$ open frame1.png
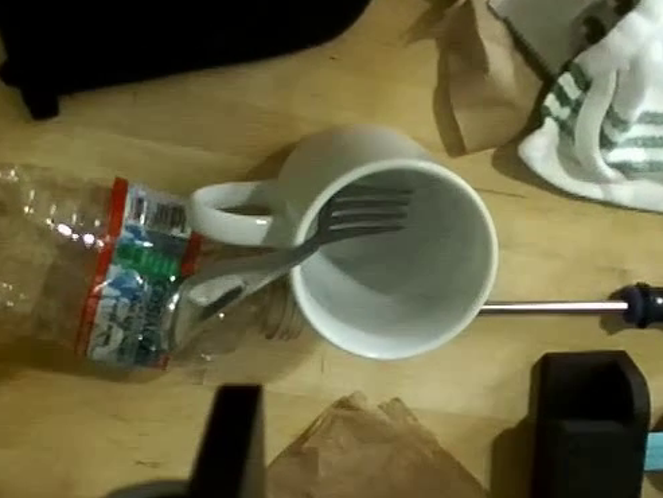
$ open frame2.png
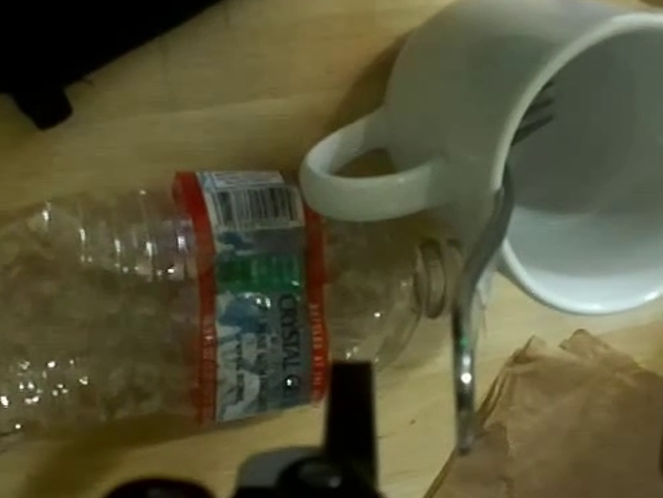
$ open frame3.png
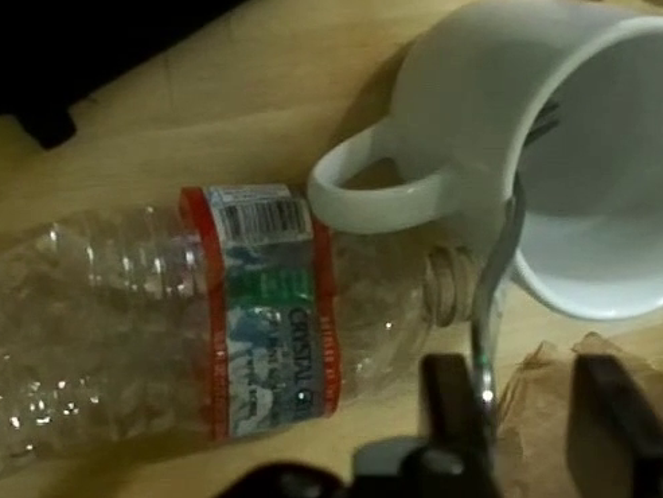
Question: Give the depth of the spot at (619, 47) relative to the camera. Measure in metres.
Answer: About 0.282 meters.

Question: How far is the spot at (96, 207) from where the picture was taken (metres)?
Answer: About 0.311 meters.

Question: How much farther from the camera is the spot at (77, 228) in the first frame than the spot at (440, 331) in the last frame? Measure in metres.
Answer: 0.063 meters.

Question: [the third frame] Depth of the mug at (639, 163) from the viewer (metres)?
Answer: About 0.309 meters.

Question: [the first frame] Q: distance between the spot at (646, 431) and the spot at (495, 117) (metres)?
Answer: About 0.174 meters.

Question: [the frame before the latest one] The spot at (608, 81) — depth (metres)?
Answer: About 0.309 meters.

